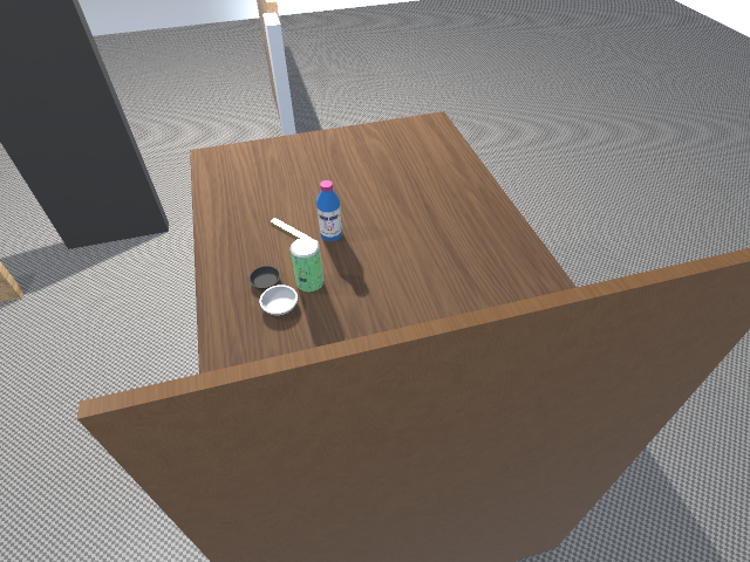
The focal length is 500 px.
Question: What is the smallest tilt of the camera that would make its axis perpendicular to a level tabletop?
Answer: 43 degrees.

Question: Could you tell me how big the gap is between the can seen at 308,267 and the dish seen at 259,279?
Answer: 39 mm.

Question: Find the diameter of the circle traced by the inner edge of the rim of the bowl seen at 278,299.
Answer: 78 mm.

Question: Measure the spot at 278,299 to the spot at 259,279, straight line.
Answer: 86 mm.

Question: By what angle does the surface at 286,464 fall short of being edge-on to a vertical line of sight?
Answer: 0 degrees.

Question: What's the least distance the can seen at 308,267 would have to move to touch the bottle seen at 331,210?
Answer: 121 mm.

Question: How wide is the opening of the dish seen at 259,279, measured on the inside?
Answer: 69 mm.

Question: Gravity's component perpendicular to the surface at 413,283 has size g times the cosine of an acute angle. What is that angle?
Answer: 0 degrees.

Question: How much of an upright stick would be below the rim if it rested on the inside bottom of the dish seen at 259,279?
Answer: 12 mm.

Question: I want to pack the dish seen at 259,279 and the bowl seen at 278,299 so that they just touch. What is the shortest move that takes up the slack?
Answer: 10 mm.

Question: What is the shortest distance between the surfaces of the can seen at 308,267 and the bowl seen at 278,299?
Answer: 19 mm.

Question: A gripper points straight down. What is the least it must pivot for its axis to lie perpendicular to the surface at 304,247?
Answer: 0 degrees.

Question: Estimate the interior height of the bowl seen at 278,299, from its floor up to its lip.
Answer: 17 mm.

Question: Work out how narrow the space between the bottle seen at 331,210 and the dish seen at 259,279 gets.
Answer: 161 mm.

